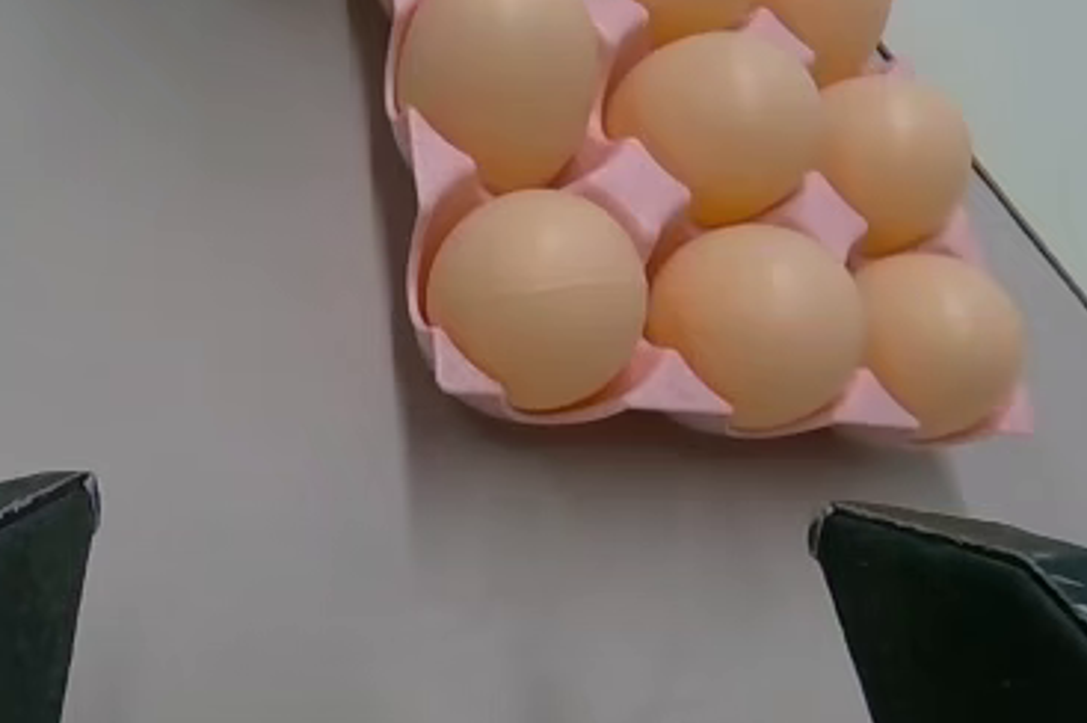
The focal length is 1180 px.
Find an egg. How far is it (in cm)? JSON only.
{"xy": [534, 282], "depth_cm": 19.6}
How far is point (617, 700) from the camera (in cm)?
20.3
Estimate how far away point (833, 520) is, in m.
0.103
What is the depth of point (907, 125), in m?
0.246
